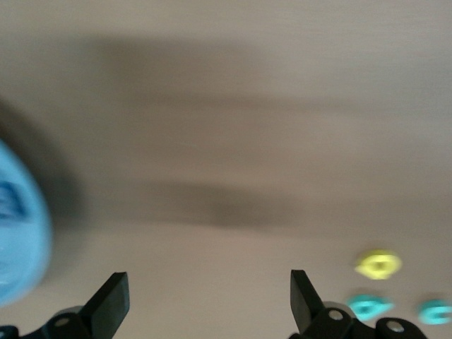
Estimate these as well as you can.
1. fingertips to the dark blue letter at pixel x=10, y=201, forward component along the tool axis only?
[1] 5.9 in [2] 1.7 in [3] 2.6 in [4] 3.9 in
2
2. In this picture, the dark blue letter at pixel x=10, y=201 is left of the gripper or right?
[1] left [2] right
1
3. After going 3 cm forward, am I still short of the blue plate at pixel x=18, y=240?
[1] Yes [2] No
1
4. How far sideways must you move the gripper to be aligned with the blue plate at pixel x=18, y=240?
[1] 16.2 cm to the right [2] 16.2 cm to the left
2
